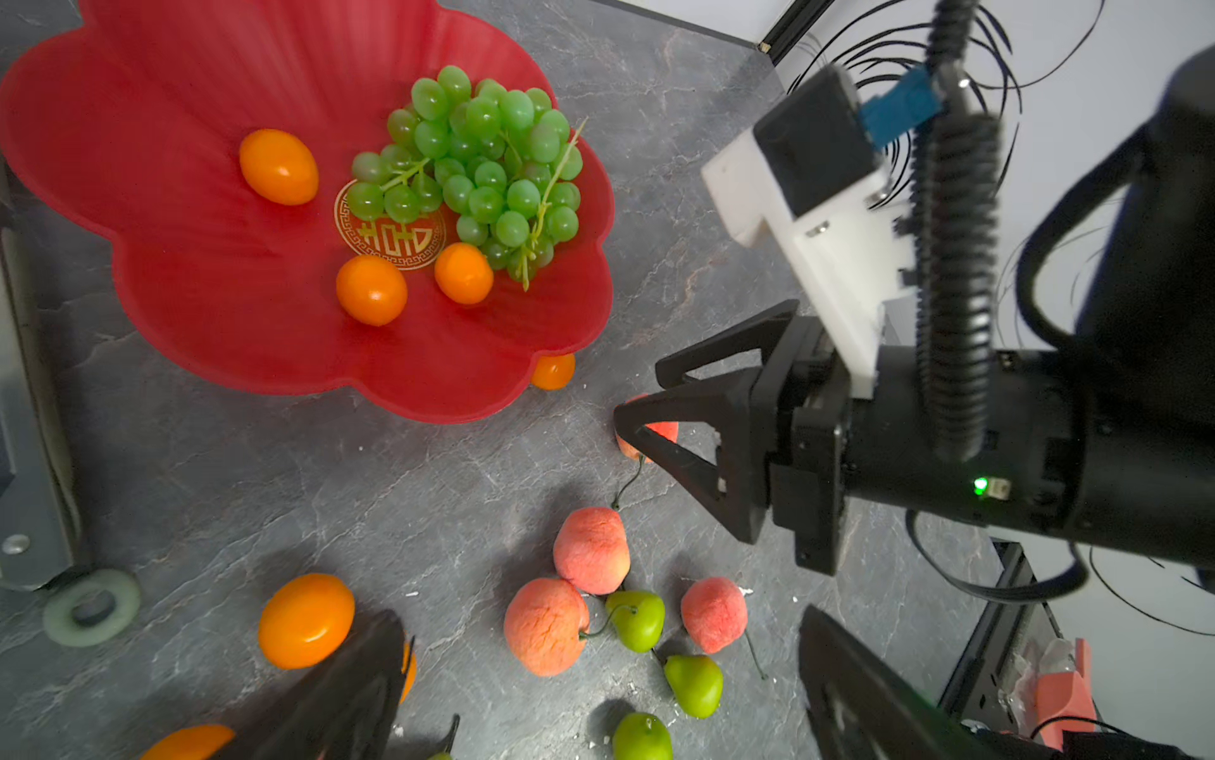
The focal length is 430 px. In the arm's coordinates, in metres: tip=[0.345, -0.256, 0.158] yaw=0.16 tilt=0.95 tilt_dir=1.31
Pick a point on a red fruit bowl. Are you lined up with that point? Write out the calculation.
Red fruit bowl: at (133, 104)
Spot straight below the gripper: (452, 593)
Offset right in the image ≈ -0.162 m
Offset up in the image ≈ 0.188 m
Image right, in the arm's axes = (cos(yaw), sin(yaw)) = (cos(0.16), sin(0.16)) = (0.987, 0.159)
Image up, in the arm's axes = (-sin(yaw), cos(yaw)) = (-0.159, 0.987)
Move = offset right × image right + offset up × image up = -0.162 × (0.987, 0.159) + 0.188 × (-0.159, 0.987) = (-0.190, 0.160) m
Target = tip + move = (0.345, -0.256) + (-0.190, 0.160) = (0.155, -0.096) m
Distance to move = √((-0.190)² + 0.160²) = 0.248 m
Lined up (within 0.02 m)? 0.248 ≥ 0.02, so no
